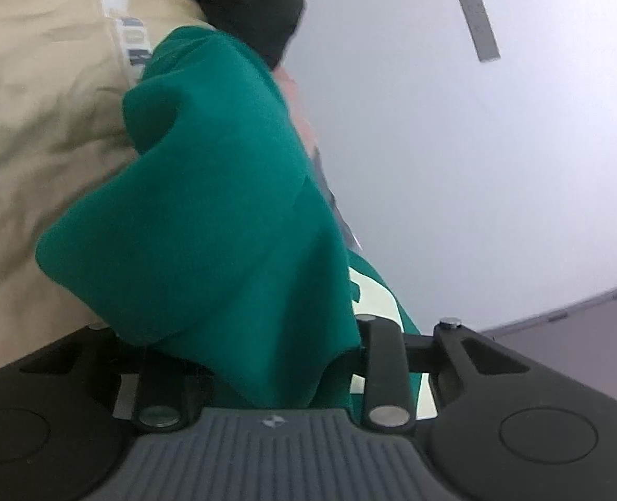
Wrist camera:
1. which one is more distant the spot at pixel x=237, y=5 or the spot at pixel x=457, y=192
the spot at pixel x=457, y=192
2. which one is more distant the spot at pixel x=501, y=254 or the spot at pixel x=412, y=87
the spot at pixel x=501, y=254
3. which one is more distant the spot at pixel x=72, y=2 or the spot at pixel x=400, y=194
the spot at pixel x=400, y=194
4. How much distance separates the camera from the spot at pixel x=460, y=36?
approximately 119 cm
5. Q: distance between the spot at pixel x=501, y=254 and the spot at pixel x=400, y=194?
approximately 56 cm
